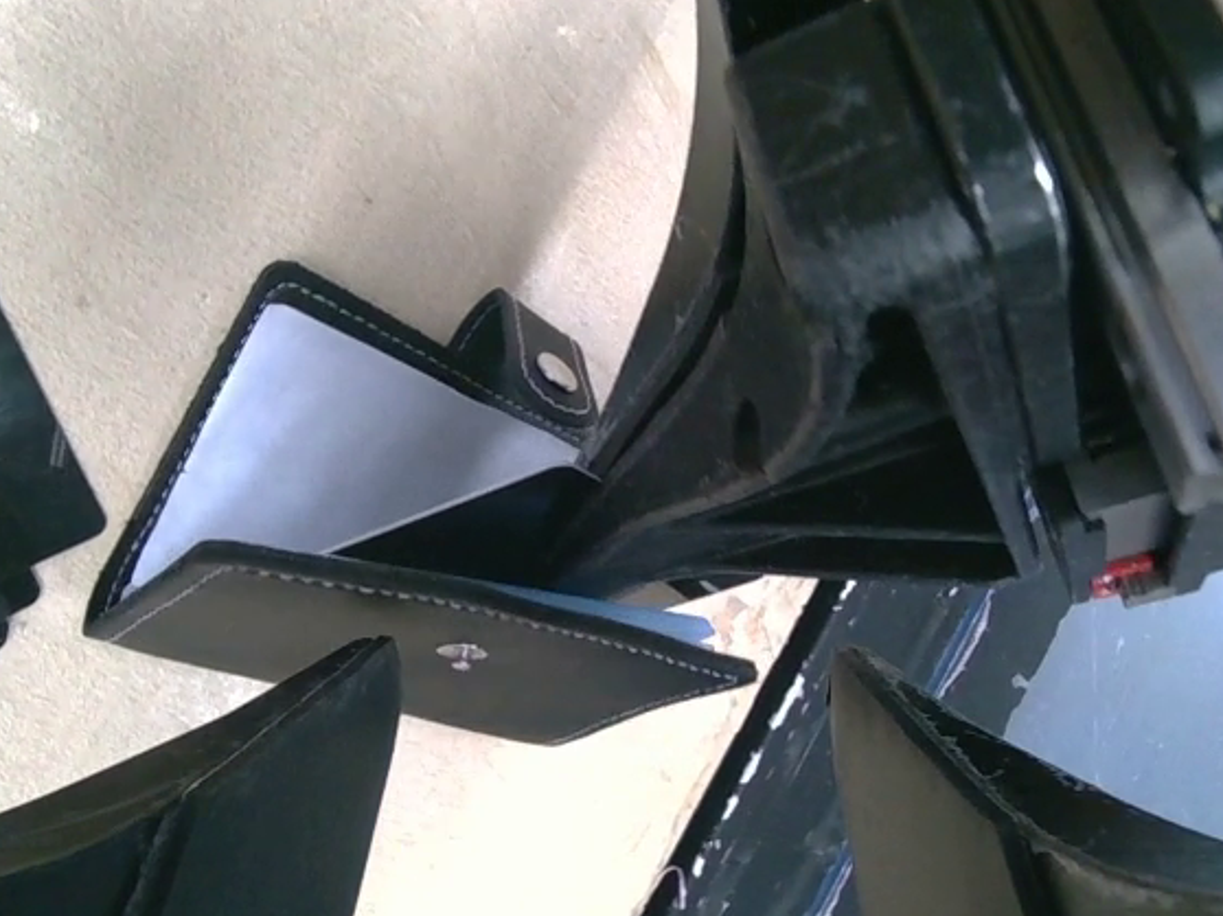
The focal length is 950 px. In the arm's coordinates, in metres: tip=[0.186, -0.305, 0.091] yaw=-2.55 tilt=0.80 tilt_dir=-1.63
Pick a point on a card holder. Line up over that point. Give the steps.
Card holder: pixel (371, 481)
Spot straight below the gripper: (575, 640)
Error right in the image ≈ -0.016 m
Error up in the image ≈ 0.018 m
Image right, in the arm's axes = (cos(yaw), sin(yaw)) = (cos(-2.55), sin(-2.55)) = (-0.830, -0.558)
Image up, in the arm's axes = (-sin(yaw), cos(yaw)) = (0.558, -0.830)
Move = error right * image right + error up * image up = -0.016 * (-0.830, -0.558) + 0.018 * (0.558, -0.830) = (0.023, -0.006) m
Target = tip + move = (0.186, -0.305) + (0.023, -0.006) = (0.209, -0.311) m
Distance to move = sqrt(0.023^2 + (-0.006)^2) = 0.024 m
Lined up already (within 0.02 m)? 0.024 >= 0.02, so no
